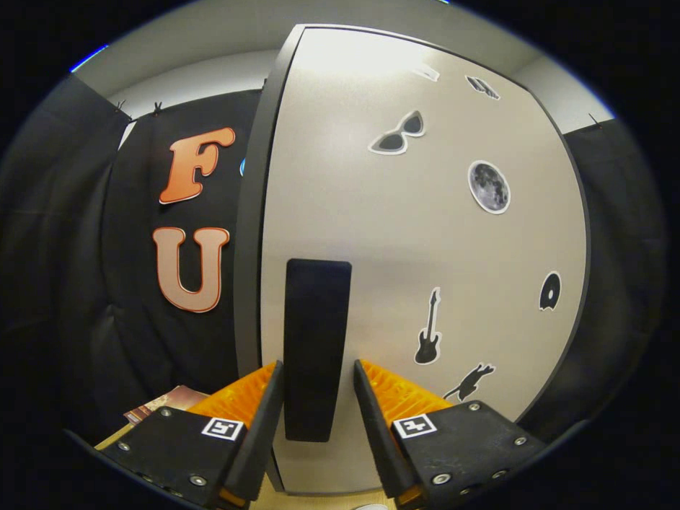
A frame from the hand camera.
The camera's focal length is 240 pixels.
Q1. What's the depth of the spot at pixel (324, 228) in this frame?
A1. About 15.5 centimeters.

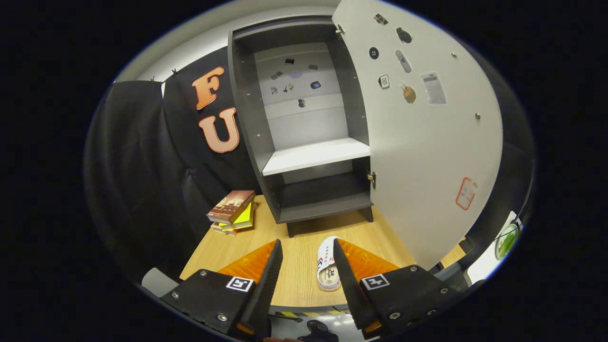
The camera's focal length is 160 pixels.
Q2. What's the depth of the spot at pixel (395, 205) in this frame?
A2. About 34.6 centimeters.

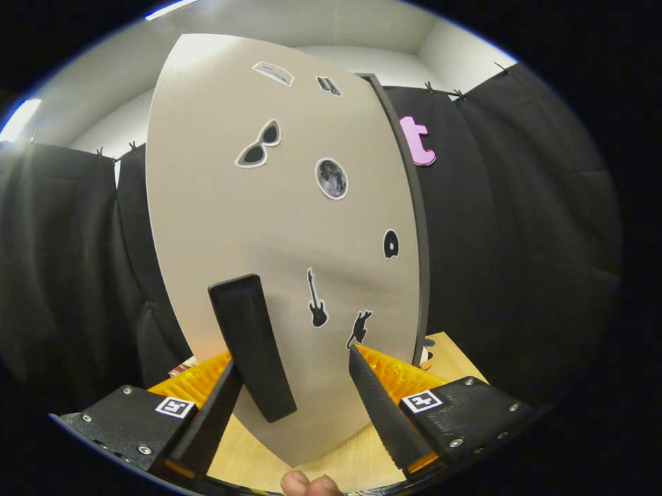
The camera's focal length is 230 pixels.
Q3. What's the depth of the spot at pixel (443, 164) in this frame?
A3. About 78.9 centimeters.

